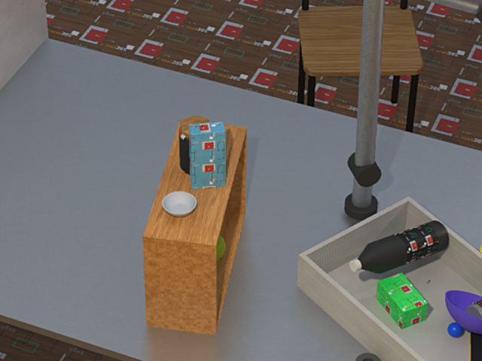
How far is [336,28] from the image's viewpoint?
560.0cm

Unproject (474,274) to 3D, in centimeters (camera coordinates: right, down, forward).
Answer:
(63.9, 25.6, 405.1)

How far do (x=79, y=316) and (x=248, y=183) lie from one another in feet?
2.342

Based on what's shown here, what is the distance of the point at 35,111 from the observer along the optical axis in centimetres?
464.8

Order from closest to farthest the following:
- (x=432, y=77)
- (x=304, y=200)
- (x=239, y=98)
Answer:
1. (x=304, y=200)
2. (x=239, y=98)
3. (x=432, y=77)

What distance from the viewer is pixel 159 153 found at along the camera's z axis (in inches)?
177.17

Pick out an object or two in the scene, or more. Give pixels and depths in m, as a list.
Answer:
- box (207, 155): 3.812 m
- bottle (402, 248): 3.981 m

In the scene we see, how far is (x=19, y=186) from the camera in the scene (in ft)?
14.370

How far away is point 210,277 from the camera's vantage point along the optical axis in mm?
3799

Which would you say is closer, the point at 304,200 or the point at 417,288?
the point at 417,288

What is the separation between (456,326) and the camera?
12.840 feet

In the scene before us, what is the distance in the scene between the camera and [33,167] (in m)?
4.445

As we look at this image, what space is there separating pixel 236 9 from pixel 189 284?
286.4 centimetres

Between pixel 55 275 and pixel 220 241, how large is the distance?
46.5cm

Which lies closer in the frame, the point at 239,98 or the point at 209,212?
the point at 209,212

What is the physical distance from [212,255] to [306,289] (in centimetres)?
40.5

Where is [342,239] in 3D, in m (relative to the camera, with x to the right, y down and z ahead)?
(0.278, 0.162, 4.067)

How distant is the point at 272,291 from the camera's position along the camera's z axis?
4062mm
